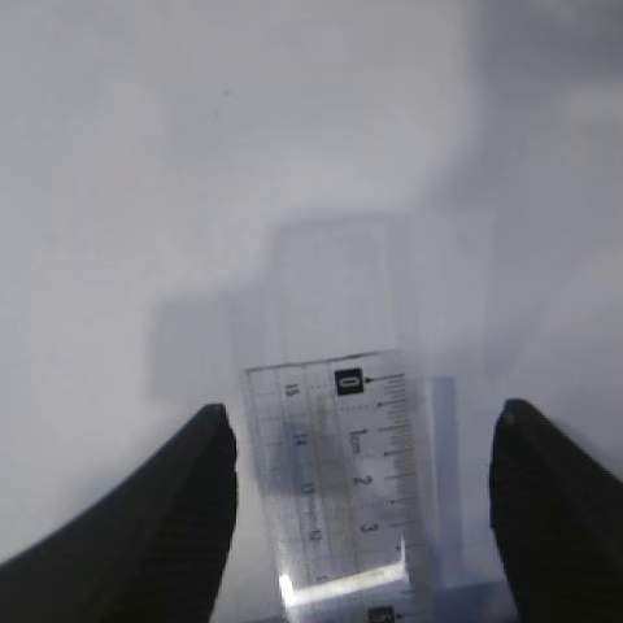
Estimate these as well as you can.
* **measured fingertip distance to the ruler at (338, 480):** 1.3 centimeters.
